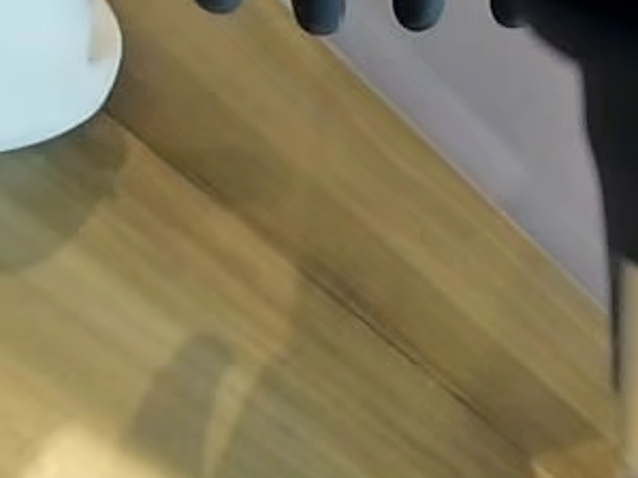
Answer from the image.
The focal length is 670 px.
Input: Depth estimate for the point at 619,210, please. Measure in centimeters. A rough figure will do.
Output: About 7 centimeters from the camera.
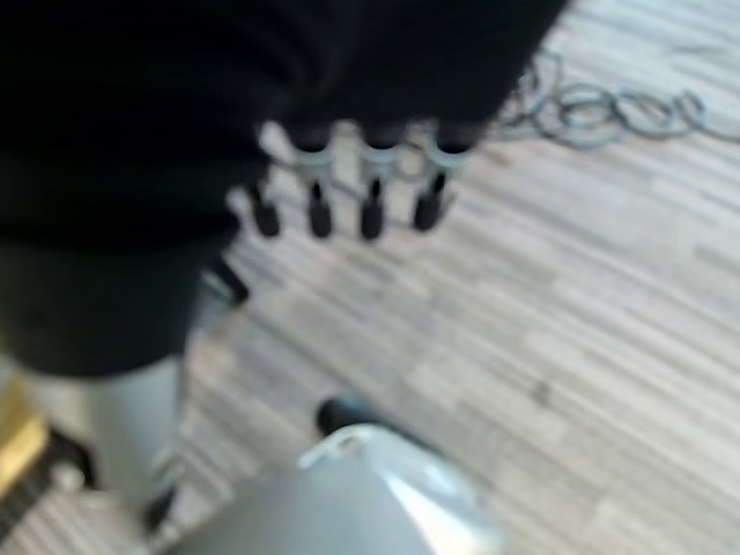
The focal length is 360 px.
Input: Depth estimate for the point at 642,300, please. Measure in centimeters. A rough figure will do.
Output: About 60 centimeters from the camera.
